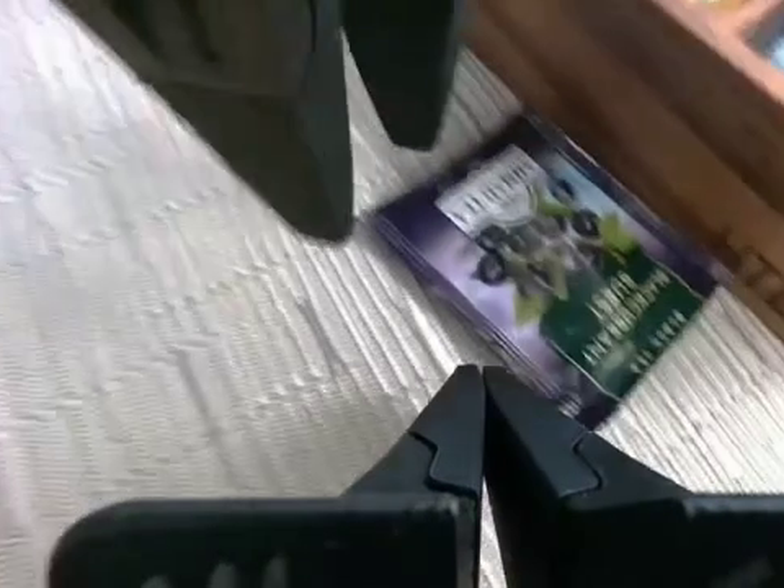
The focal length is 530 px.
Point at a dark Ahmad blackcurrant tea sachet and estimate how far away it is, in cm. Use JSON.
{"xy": [528, 239], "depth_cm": 13.9}
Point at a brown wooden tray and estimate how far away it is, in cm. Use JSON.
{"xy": [757, 172], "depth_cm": 12.3}
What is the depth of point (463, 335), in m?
0.130
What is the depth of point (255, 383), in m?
0.117
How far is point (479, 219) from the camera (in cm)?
13.9
